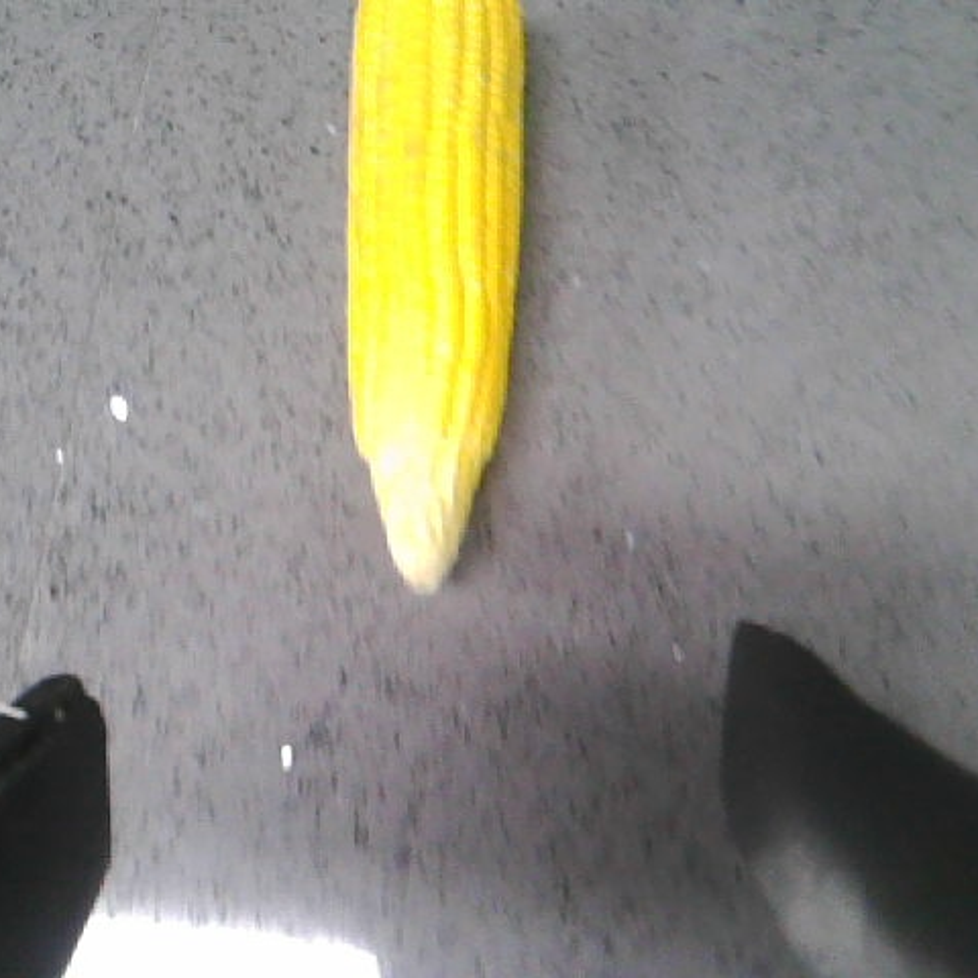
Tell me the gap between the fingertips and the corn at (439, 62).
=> The corn at (439, 62) is 214 mm away.
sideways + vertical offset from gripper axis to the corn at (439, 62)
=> Move 5 mm right and 77 mm up.
